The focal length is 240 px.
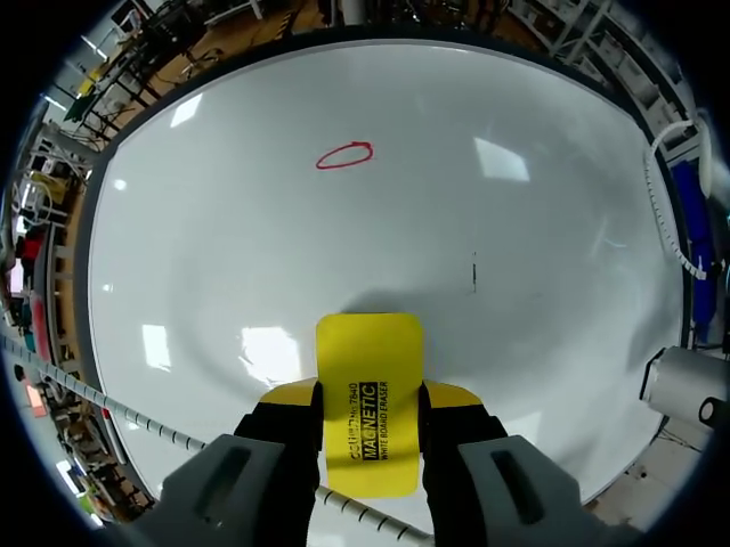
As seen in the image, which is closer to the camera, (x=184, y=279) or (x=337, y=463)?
(x=337, y=463)

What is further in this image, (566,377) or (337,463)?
(566,377)

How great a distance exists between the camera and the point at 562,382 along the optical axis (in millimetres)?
124

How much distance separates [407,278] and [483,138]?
0.12 meters

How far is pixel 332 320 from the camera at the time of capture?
0.10 metres

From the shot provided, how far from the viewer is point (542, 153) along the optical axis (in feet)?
0.44

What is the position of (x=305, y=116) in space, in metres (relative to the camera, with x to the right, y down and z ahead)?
(-0.049, -0.121, 0.145)

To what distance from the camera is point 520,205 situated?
0.439ft

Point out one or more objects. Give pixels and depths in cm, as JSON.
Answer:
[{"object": "eraser", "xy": [367, 382], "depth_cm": 9.5}]

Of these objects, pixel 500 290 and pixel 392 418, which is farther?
pixel 500 290

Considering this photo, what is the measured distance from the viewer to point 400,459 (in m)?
0.09

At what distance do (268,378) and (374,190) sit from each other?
13.5 centimetres

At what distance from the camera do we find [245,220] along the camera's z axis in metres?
0.14

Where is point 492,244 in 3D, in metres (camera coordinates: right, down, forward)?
(0.074, -0.021, 0.133)

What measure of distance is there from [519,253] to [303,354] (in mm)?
148

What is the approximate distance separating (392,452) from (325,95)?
9.19 inches

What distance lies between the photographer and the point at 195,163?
148 millimetres

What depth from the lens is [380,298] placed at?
134 mm
